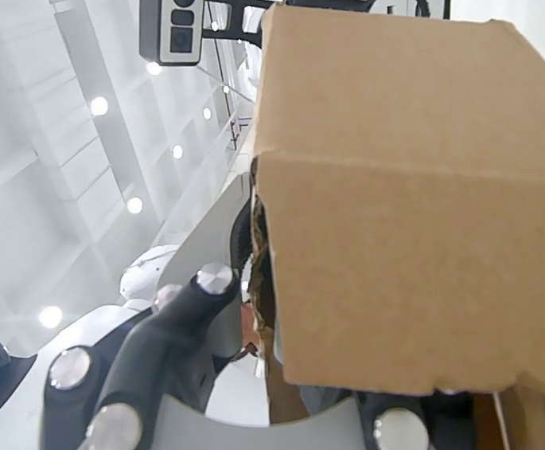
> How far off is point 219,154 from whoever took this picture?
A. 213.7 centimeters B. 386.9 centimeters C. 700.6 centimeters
C. 700.6 centimeters
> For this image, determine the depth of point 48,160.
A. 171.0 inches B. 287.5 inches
A. 171.0 inches
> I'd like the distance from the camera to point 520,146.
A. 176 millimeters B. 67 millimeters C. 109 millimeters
B. 67 millimeters
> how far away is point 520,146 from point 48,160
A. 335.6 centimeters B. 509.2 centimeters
B. 509.2 centimeters
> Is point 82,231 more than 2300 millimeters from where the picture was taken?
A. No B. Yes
B. Yes
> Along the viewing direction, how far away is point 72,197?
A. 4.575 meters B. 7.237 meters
A. 4.575 meters
